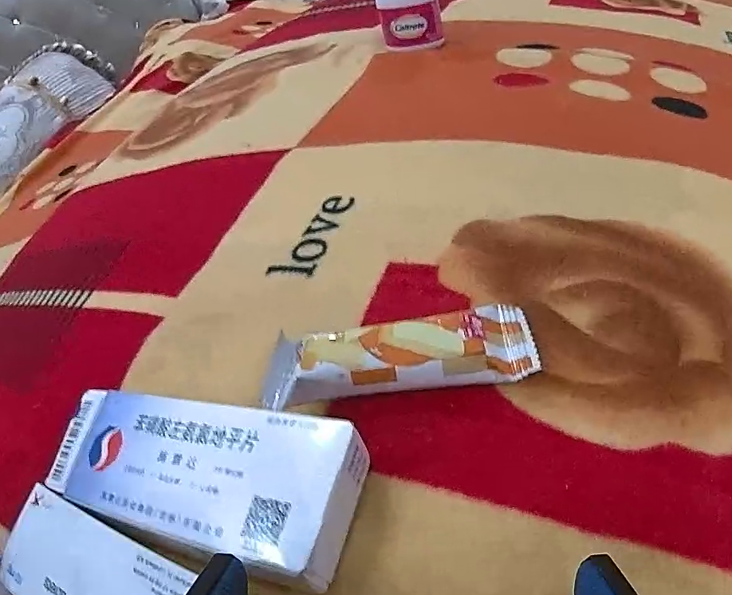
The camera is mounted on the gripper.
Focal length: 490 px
The estimated depth of the spot at (447,56) from the camera is 34.7 cm.
In this image, the spot at (483,35) is behind the spot at (347,524) by roughly 25.0 cm.
The range from the camera to the spot at (118,399) is 16.7 cm.
The spot at (535,589) is at a depth of 10.3 cm.
Depth comparison of the spot at (66,133) and the spot at (577,474): the farther is the spot at (66,133).
